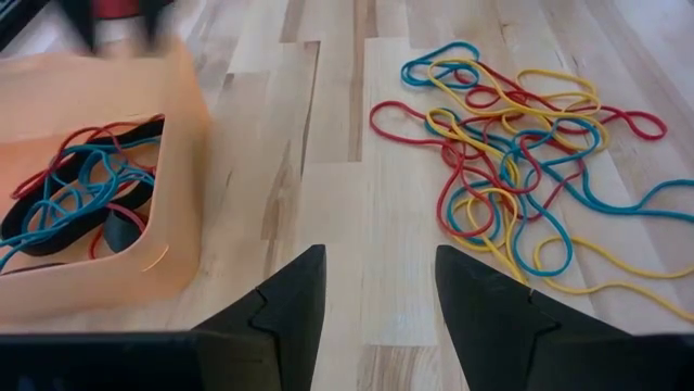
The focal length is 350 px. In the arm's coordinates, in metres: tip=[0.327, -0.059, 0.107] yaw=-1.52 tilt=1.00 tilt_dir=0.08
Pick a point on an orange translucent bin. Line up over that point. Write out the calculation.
Orange translucent bin: at (68, 92)
Where the gripper would land: (376, 348)
Gap right in the image ≈ -0.240 m
Gap up in the image ≈ 0.184 m
Image right, in the arm's axes = (cos(yaw), sin(yaw)) = (cos(-1.52), sin(-1.52)) = (0.051, -0.999)
Image up, in the arm's axes = (-sin(yaw), cos(yaw)) = (0.999, 0.051)
Move = gap right × image right + gap up × image up = -0.240 × (0.051, -0.999) + 0.184 × (0.999, 0.051) = (0.172, 0.249) m
New position = tip + move = (0.327, -0.059) + (0.172, 0.249) = (0.499, 0.190) m
Length of the move = √(0.172² + 0.249²) = 0.303 m
Lined up before moving (within 0.02 m)? 0.303 ≥ 0.02, so no
